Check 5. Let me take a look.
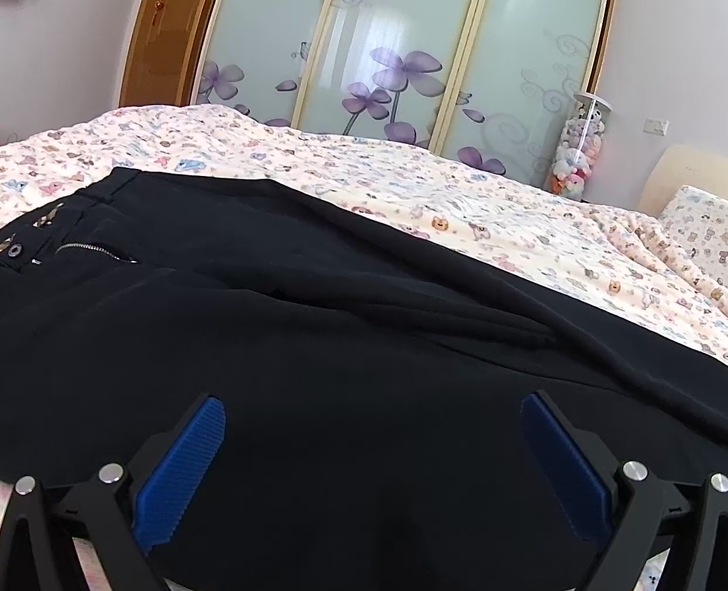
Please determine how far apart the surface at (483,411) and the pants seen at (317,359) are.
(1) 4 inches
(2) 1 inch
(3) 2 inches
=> 1
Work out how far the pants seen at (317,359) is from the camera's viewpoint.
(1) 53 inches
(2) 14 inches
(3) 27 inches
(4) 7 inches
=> 4
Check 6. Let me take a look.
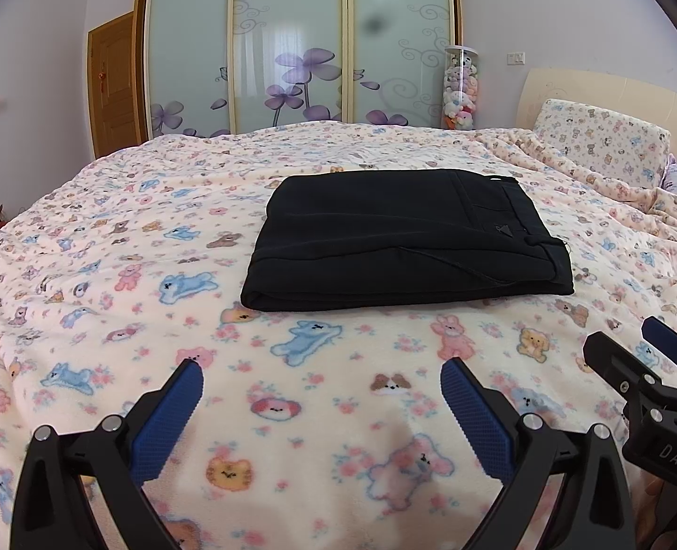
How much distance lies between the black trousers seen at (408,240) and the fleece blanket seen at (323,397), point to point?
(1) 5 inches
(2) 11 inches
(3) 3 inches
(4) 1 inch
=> 1
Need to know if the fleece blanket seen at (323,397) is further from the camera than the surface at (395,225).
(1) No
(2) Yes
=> 1
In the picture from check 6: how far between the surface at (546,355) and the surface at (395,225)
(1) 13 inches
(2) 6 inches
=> 2
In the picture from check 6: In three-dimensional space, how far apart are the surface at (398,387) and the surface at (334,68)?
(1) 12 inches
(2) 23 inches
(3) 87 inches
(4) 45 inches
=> 3
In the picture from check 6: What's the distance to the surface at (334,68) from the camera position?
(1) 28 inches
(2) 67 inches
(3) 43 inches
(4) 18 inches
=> 2
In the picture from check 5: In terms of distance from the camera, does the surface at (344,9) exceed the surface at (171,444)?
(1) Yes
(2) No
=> 1
